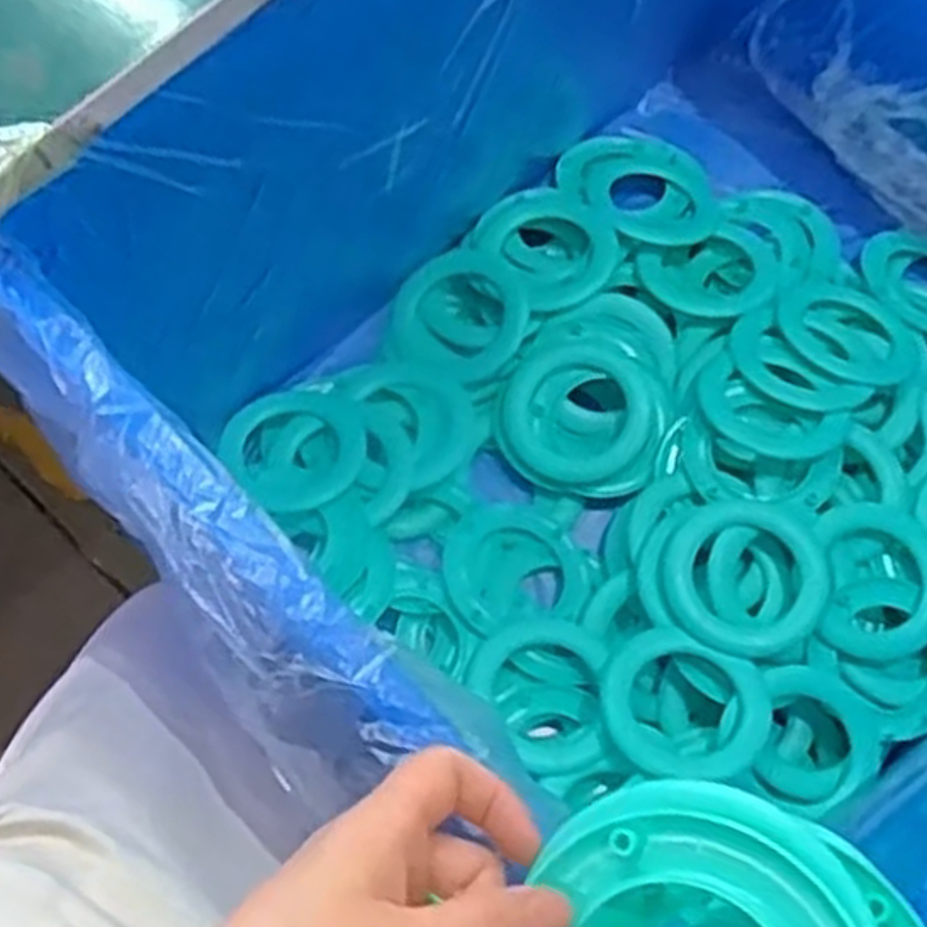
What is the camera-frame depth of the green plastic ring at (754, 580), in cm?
77.5
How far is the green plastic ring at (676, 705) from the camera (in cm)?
75.0
